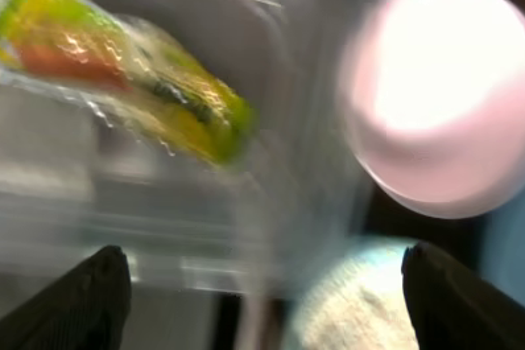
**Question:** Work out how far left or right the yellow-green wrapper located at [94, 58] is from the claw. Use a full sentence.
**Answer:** The side-to-side move that centers the gripper on the yellow-green wrapper located at [94, 58] is 83mm left.

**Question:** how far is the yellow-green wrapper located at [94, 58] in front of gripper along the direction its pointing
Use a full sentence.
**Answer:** To be level with the yellow-green wrapper located at [94, 58], the gripper must still advance 132mm.

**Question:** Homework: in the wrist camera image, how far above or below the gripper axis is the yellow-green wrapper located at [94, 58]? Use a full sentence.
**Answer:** Relative to where the jaws point in the wrist view, the yellow-green wrapper located at [94, 58] is 3mm up.

